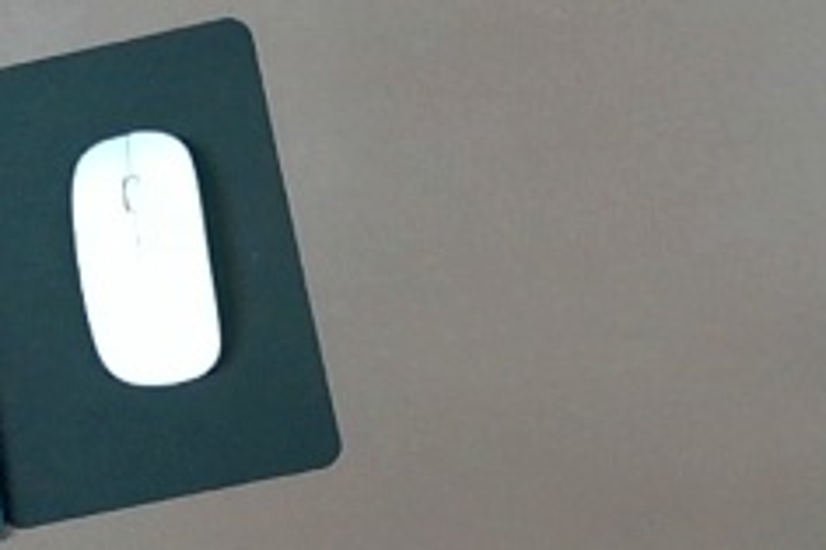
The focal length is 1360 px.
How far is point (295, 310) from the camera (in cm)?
62.1
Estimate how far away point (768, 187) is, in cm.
61.2
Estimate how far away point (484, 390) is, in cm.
62.3
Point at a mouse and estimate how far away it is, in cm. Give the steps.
Position in the image: (138, 194)
Edges: (124, 133), (163, 386)
Size in the image = sqrt((163 - 124)^2 + (386 - 133)^2) = 256 px
True size: about 11.5 cm
Distance from the camera = focal length * true size / size in the image = 1360 * 11.5 / 256 = 61.1 cm
